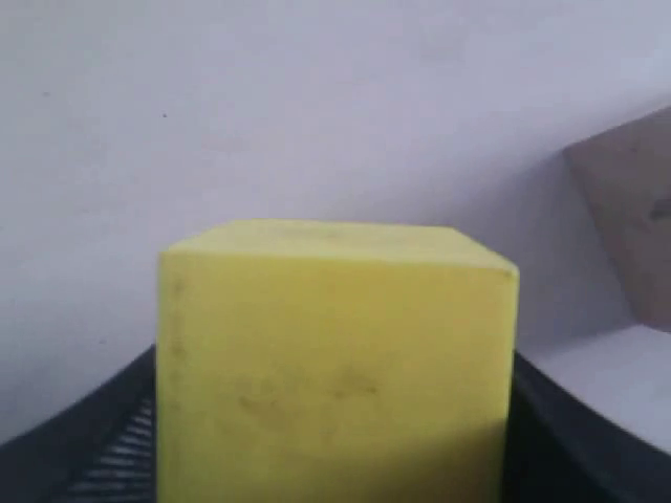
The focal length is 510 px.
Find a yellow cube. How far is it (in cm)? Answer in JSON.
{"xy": [337, 355], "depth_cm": 7.9}
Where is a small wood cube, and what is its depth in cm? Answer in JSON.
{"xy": [621, 167], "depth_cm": 17.8}
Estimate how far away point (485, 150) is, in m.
0.214
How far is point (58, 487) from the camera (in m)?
0.060
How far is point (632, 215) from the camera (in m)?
0.182
